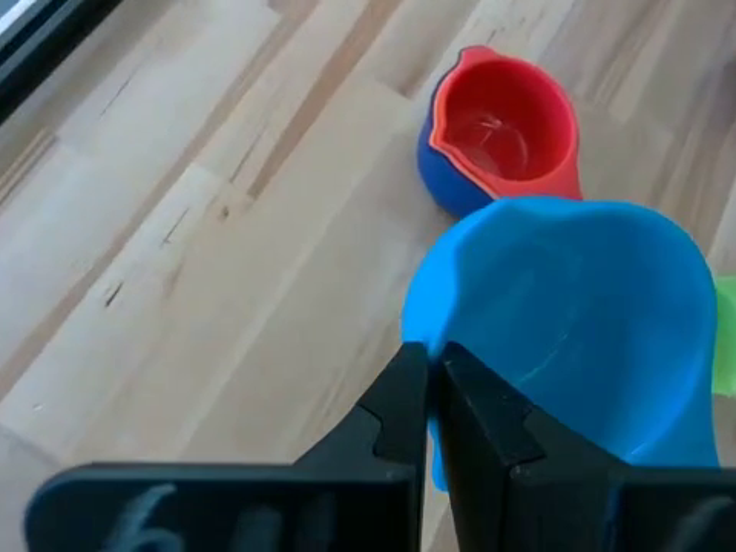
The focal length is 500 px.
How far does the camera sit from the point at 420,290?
0.120 metres

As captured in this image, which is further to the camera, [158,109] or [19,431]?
[158,109]

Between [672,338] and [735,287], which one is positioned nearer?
[672,338]

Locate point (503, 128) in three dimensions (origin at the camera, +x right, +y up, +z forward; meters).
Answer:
(0.084, 0.091, 0.303)

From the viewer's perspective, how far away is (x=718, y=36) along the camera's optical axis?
37.5 cm

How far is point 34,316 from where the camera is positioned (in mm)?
263

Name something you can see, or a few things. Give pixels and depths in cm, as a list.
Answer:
- red measuring cup (500, 131): 30.4 cm

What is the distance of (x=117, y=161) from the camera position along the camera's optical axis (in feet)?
0.947

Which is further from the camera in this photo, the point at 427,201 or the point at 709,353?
the point at 427,201

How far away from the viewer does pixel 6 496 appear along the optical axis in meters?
0.241

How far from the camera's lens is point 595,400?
0.129 m

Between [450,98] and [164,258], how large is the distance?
17.8 cm

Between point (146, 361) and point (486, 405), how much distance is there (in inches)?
9.20

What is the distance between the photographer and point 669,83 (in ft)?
1.171

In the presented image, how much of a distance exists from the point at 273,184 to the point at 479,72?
0.437 ft

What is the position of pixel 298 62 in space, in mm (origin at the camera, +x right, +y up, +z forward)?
(-44, 137, 320)

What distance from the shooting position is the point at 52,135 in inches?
11.32

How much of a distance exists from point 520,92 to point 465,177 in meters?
0.074
